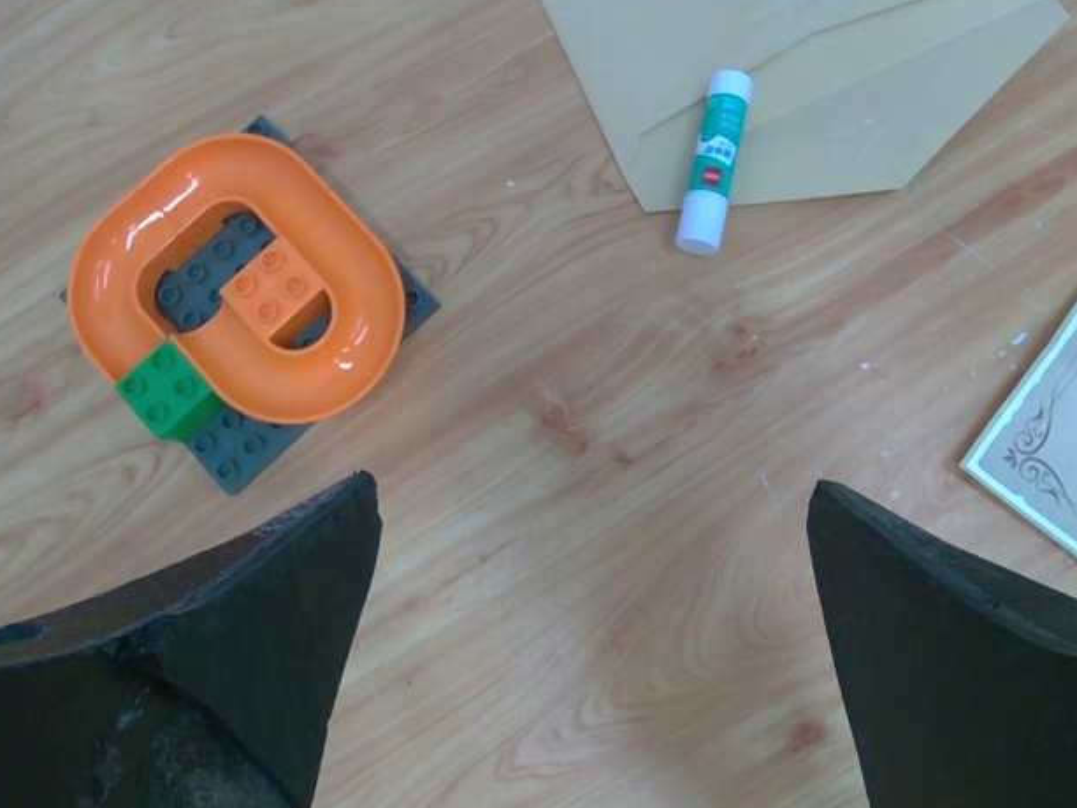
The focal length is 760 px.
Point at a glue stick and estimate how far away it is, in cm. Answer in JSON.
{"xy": [707, 206], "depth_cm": 33.2}
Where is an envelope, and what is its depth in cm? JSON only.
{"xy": [877, 58], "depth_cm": 35.5}
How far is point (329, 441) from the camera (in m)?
0.347
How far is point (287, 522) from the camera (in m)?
0.113
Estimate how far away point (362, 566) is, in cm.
14.0
